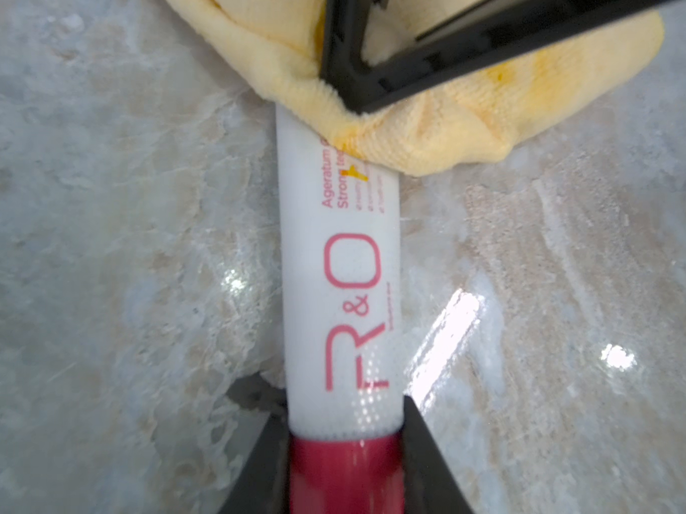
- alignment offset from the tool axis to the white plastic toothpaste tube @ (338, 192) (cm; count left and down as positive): [0, -5]
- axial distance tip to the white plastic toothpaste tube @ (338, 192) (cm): 2
